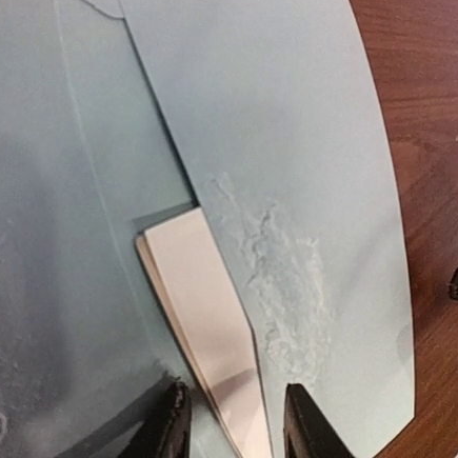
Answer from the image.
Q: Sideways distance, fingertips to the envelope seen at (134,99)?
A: 2.7 cm to the left
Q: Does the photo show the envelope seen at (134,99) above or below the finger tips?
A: above
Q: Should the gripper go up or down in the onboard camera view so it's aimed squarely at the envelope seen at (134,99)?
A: up
